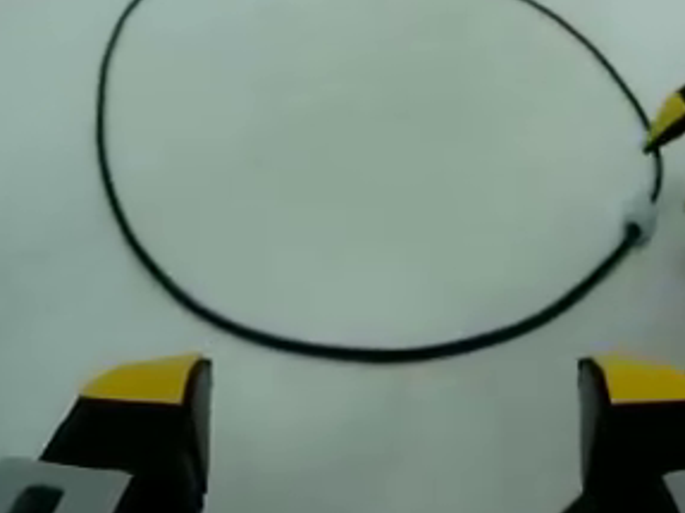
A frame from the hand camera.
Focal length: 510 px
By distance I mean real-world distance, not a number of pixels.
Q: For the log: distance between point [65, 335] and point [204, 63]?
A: ~271 mm.
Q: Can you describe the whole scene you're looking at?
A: A black cable is laid out in a big loop on a plain, pale surface, with a small whitish piece on it at the right. Two black fingers with yellow tips reach in from the bottom corners, and another black and yellow tip touches or nearly touches the loop at the right edge. The picture is rather blurry.
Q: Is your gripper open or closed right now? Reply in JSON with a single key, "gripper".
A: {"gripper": "open"}
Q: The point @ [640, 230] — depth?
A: ~307 mm.
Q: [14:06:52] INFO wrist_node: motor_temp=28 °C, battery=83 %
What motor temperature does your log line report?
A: 28 °C
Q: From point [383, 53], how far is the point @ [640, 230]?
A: ~277 mm.
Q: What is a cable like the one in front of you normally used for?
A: Carrying power or signals
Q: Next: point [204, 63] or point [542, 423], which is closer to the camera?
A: Point [542, 423].
